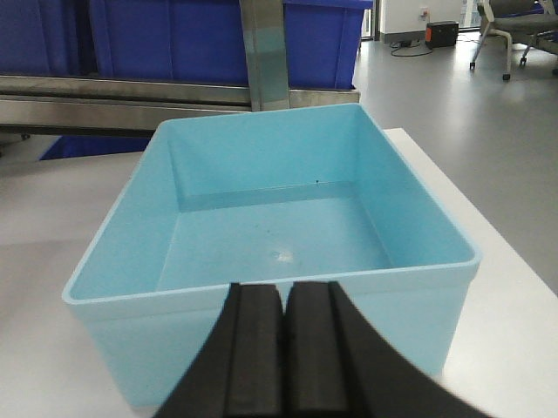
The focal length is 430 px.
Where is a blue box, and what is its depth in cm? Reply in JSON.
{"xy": [280, 198], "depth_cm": 52.0}
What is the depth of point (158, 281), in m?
0.403
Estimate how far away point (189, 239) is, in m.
0.464
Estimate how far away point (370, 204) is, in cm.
46.1
